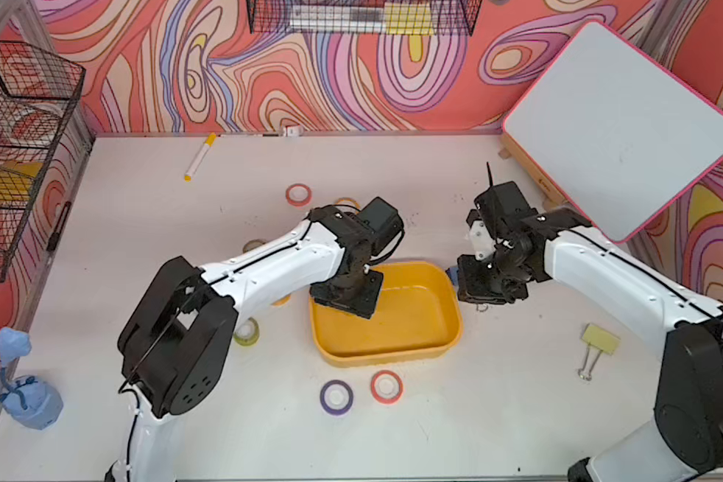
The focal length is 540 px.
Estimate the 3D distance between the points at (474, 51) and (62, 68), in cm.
78.3
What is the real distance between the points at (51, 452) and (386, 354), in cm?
53.9
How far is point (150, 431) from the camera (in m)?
0.550
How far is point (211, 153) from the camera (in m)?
1.191
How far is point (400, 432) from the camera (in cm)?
83.3
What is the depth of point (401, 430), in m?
0.833
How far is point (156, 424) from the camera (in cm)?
53.7
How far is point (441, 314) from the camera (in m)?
0.940
